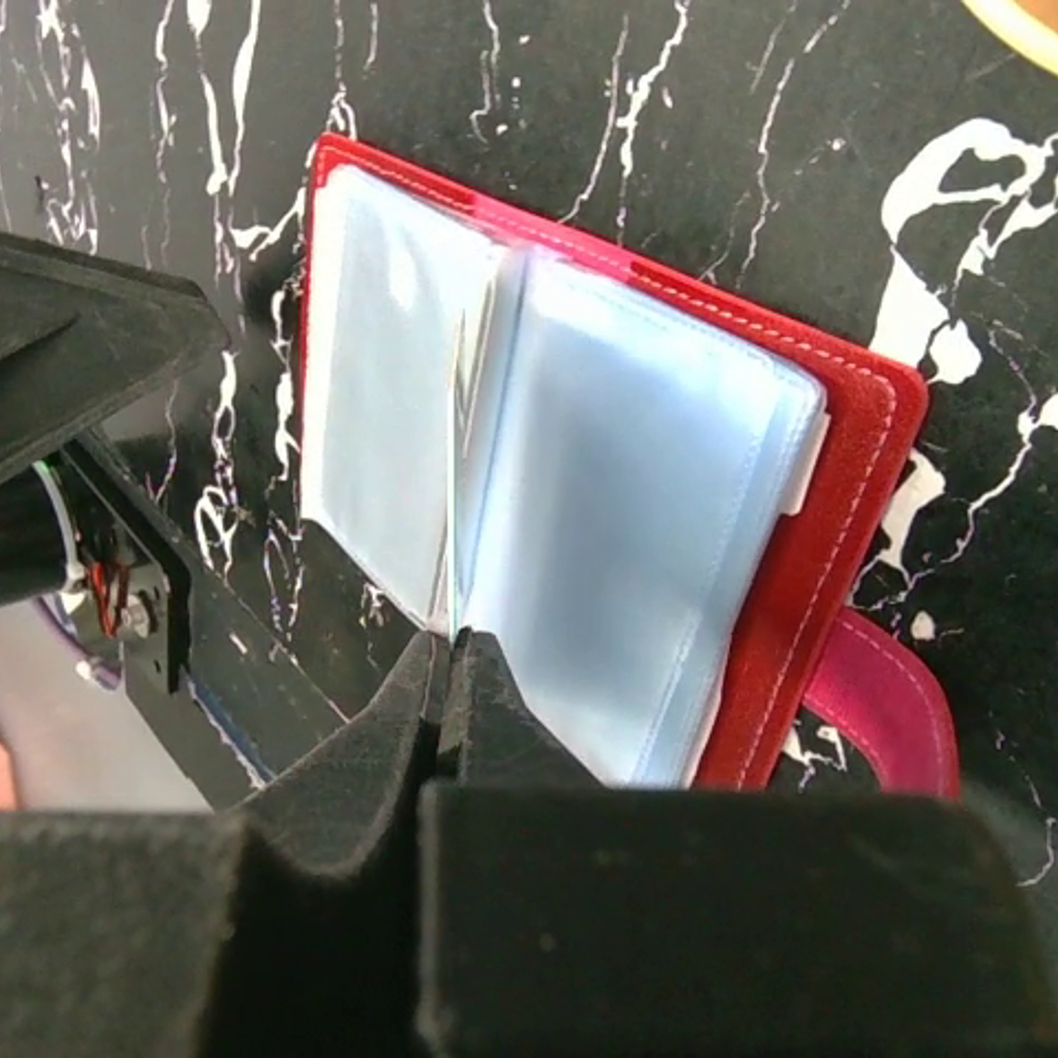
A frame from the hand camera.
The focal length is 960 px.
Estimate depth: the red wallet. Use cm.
That's 14.4 cm.

